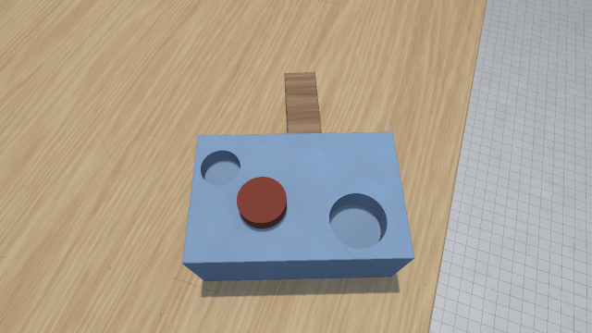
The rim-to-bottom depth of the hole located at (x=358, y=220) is 0.023 m.
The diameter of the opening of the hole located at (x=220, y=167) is 0.031 m.
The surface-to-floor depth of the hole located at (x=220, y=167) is 0.016 m.
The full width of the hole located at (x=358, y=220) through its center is 0.043 m.
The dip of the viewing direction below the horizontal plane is 63°.
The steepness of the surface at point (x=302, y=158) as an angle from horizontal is 0°.
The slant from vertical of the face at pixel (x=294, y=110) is 90°.
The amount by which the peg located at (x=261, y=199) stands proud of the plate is 0.013 m.
